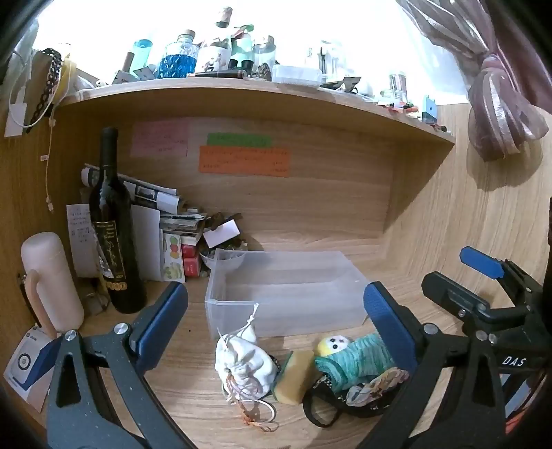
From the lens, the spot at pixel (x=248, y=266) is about 408 mm away.
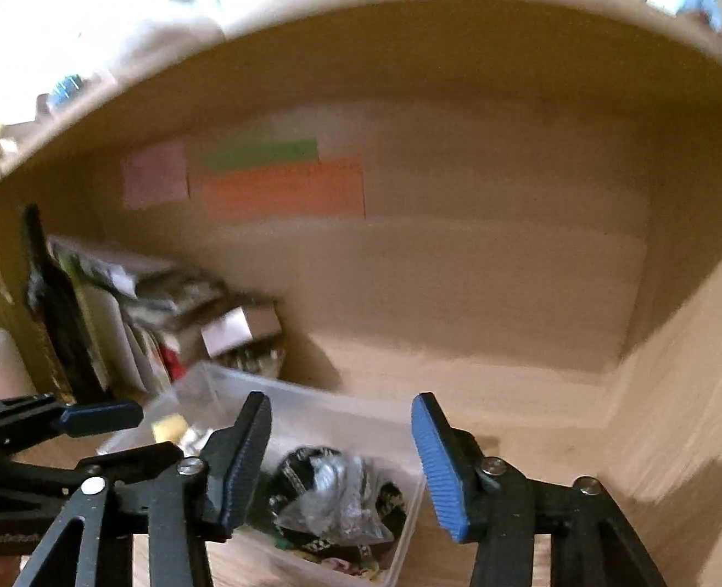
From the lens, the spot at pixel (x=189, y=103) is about 224 mm away.
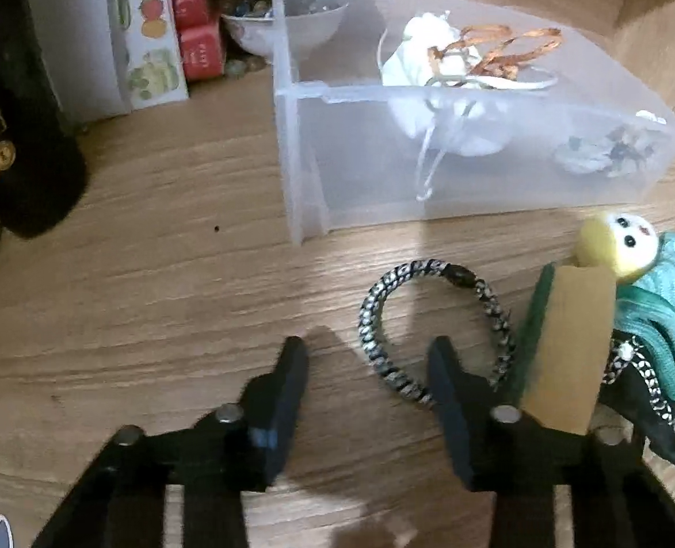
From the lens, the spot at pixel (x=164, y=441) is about 70 mm away.
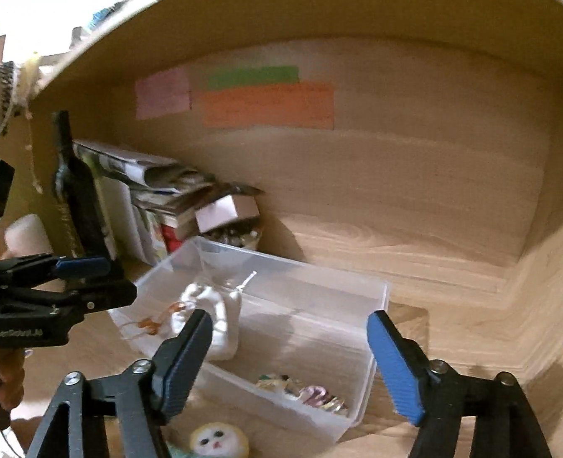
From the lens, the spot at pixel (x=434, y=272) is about 343 mm away.
